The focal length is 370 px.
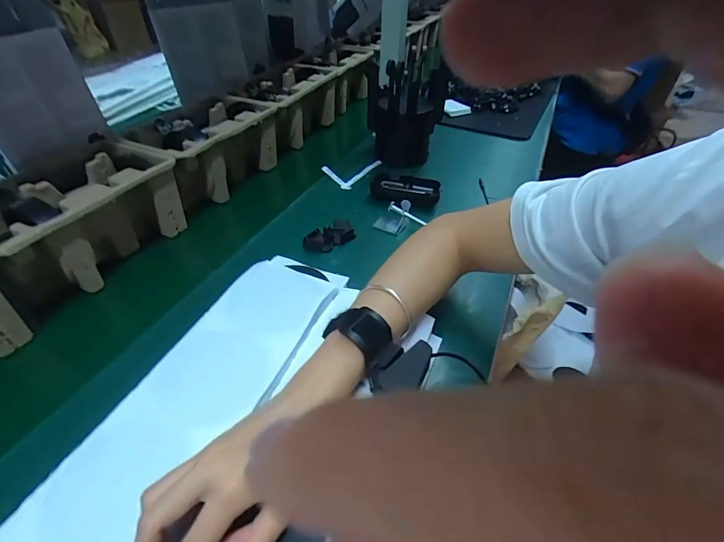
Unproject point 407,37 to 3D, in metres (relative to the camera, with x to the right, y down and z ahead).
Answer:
(0.140, -0.716, 1.129)

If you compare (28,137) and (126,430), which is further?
(28,137)

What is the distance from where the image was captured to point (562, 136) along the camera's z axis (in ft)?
3.83

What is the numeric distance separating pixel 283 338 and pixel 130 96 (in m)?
0.96

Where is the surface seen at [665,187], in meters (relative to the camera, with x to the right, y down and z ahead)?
(0.181, -0.050, 0.219)

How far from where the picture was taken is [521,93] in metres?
0.95

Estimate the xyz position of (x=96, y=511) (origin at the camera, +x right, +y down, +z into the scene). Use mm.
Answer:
(-185, 168, 257)

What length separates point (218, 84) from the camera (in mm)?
747

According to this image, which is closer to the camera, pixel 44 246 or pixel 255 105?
pixel 44 246

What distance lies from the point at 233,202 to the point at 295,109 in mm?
216

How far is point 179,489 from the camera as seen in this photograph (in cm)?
22.5

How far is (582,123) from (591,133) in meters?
0.06

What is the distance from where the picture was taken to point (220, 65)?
73.9cm

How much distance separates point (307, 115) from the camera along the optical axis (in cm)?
77.0

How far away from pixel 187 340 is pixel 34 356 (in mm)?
202

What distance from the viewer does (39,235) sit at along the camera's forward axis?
370 millimetres

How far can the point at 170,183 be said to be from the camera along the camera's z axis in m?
0.50

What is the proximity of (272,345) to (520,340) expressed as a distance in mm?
550

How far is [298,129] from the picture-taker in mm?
733

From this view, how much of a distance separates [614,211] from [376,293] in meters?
0.19

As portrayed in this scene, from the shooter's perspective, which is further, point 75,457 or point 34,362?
point 34,362

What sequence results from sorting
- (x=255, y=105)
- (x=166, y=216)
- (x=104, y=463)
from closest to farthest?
1. (x=104, y=463)
2. (x=166, y=216)
3. (x=255, y=105)

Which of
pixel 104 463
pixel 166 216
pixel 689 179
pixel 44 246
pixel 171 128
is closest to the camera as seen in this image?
pixel 689 179
